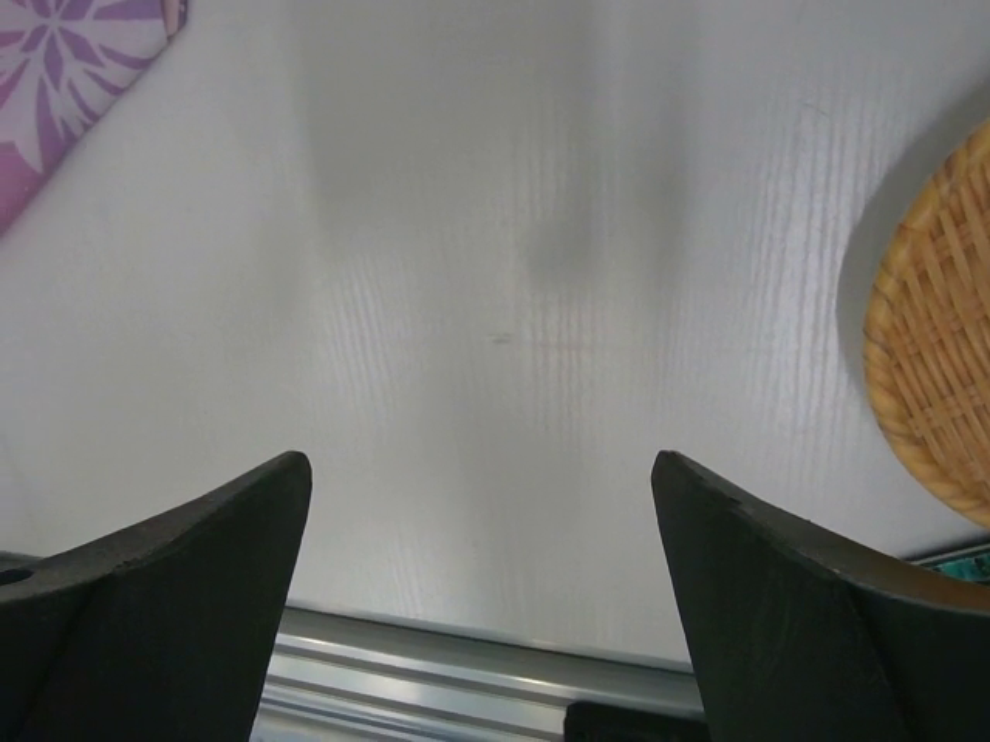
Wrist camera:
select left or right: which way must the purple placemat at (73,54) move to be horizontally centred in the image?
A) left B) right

B

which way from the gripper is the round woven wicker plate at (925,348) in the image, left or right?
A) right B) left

A

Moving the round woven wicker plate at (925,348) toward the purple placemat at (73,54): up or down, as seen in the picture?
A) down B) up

B

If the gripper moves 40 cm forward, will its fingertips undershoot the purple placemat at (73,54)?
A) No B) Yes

A

